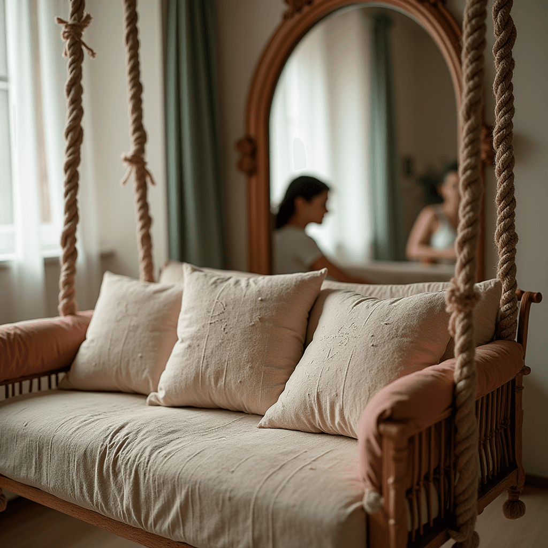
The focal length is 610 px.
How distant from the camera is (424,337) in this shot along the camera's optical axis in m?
1.57

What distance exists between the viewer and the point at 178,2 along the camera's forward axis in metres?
2.88

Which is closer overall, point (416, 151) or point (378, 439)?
point (378, 439)

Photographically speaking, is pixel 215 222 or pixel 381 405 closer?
pixel 381 405

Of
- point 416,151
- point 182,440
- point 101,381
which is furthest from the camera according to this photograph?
point 416,151

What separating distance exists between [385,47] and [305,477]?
1.95 meters

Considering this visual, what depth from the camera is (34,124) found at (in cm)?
250

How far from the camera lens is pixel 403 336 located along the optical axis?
1.57m

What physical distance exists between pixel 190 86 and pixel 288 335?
5.26 feet

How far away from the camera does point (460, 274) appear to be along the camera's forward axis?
52.2 inches

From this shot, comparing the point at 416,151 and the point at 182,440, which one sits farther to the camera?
the point at 416,151

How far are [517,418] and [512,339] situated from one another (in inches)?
8.9

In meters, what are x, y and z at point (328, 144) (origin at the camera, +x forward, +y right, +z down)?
(2.79, 0.25, -0.60)

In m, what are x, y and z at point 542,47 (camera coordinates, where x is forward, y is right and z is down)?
(2.28, 1.01, -0.85)

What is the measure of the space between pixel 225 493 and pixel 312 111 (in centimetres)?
198

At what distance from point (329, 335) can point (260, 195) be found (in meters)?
1.38

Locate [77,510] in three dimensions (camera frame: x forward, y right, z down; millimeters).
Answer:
(1692, -548, 658)

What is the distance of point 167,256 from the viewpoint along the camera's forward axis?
3.00 m

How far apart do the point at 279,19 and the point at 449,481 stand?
2.25 m

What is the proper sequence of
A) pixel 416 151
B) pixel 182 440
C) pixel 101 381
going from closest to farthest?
pixel 182 440, pixel 101 381, pixel 416 151

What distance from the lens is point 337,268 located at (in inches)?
109

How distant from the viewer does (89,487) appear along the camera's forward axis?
1610 millimetres

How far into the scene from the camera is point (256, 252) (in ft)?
9.80
